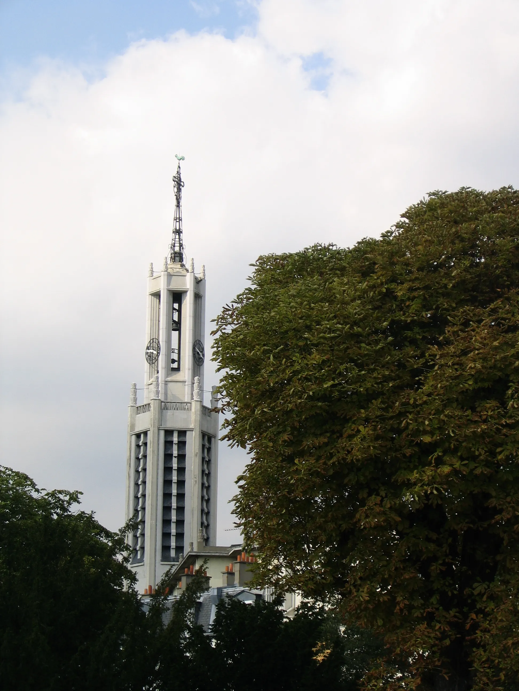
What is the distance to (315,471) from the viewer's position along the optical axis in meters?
23.2

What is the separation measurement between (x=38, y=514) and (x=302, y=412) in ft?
66.5

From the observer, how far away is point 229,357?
2572cm

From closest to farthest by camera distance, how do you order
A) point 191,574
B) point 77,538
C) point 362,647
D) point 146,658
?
point 146,658 < point 77,538 < point 362,647 < point 191,574

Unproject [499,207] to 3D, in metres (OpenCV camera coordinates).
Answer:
(5.61, -3.23, 25.62)

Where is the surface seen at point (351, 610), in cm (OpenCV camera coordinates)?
(189, 543, 2242)

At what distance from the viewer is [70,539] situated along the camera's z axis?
23.7 m

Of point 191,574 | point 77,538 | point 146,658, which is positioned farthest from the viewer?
point 191,574

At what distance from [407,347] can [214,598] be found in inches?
1031

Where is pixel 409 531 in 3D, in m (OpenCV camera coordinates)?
(3.13, 3.88, 22.83)

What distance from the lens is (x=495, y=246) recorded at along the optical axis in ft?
78.6

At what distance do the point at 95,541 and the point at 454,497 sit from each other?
14.5 meters

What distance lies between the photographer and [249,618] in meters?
22.3

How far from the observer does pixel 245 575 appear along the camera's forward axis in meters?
54.2

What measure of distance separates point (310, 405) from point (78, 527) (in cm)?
885

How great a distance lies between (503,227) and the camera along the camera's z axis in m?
24.1

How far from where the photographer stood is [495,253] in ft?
79.9

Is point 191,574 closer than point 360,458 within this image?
No

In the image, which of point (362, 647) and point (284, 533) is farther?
point (362, 647)

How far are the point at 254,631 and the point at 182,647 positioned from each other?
1.49 m

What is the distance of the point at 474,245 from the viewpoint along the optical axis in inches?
961

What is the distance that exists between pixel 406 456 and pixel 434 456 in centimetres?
79

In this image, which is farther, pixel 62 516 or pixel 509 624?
pixel 62 516
